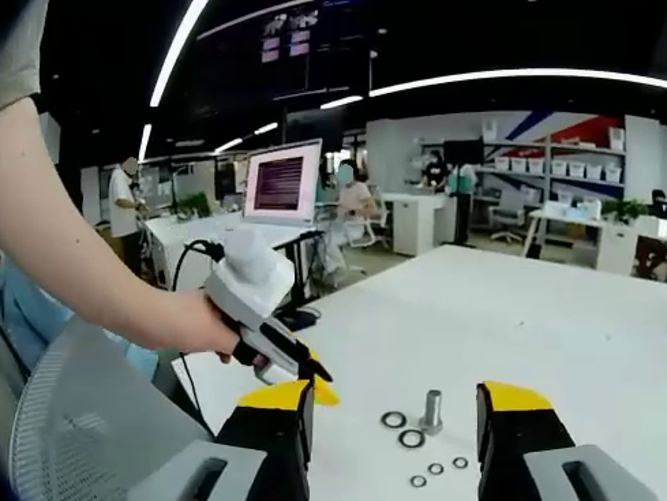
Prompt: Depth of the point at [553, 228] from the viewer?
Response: 3746 mm

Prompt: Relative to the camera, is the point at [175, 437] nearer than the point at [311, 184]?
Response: Yes

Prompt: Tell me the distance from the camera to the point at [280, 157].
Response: 865 mm

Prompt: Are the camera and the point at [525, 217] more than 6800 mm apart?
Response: No

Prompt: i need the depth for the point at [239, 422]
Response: 78 mm

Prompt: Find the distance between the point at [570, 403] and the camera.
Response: 279 mm

